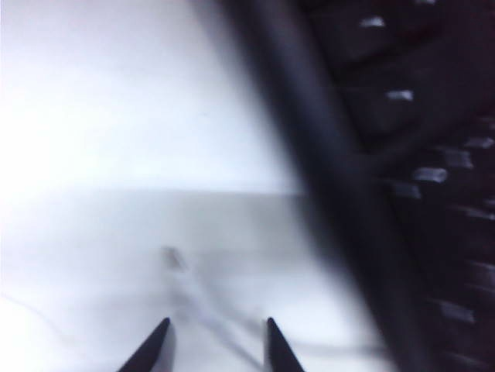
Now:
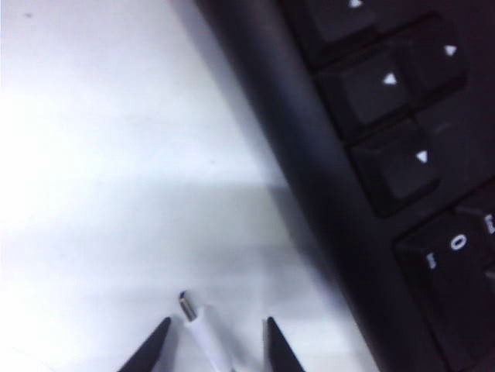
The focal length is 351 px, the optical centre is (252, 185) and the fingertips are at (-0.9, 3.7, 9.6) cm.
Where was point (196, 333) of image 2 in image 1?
[186, 283]
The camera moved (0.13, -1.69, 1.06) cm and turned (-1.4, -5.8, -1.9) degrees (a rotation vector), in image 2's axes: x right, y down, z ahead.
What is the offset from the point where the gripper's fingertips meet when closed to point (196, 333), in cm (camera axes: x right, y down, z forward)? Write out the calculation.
In image 1: (186, 283)
Lens distortion: small
Corrected for the turn = (186, 283) rotated by (1.4, 5.8, 1.9) degrees = (220, 271)
Parallax in y = 271 − 333 = -62 px
Pixels from centre = 271 − 185 = 86 px
Depth = (focal length × move down − pixels from centre × move ahead) / parallax = (351 × (-1.69) − 86 × 1.06) / (-62) = (-593.19 − 91.16) / (-62) = -684.35 / (-62) = 11.0 cm
Right of the camera = (x − centre x) × depth / focal length = (196 − 252) × 11.0 / 351 = -1.8 cm
Down from the camera = (y − centre y) × depth / focal length = (333 − 185) × 11.0 / 351 = 4.6 cm
From the fingertips = (right, down, depth) − fingertips = (-1.8, 4.6, 11.0) − (-0.9, 3.7, 9.6) = (-0.9, 0.9, 1.4) cm
Between the fingers? maybe
